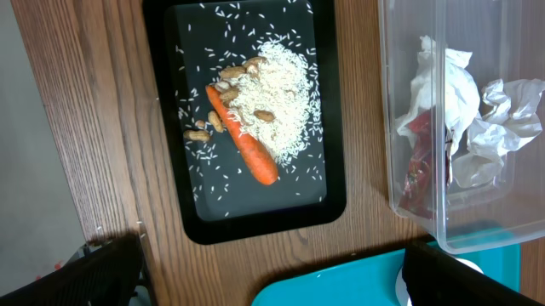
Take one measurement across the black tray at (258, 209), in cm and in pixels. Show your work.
Real span ≈ 20.5 cm
Edge pixels: (164, 122), (340, 111)
Span in the image = √((340 - 164)² + (122 - 111)²) = 176 px
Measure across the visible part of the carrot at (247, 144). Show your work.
Real span ≈ 12.8 cm
Edge pixels: (208, 86), (273, 182)
Span in the image = √((273 - 208)² + (182 - 86)²) = 116 px
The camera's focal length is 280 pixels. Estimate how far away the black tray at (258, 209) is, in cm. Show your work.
Depth = focal length × real span / span in the image = 280 × 20.5 / 176 = 32.6 cm
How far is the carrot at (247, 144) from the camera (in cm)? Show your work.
Depth = focal length × real span / span in the image = 280 × 12.8 / 116 = 30.9 cm
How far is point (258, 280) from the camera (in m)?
0.36
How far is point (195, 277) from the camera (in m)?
0.35
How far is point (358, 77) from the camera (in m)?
0.34
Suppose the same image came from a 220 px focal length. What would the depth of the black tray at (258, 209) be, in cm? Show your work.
Depth = focal length × real span / span in the image = 220 × 20.5 / 176 = 25.6 cm
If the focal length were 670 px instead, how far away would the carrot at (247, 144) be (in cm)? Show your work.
Depth = focal length × real span / span in the image = 670 × 12.8 / 116 = 73.9 cm
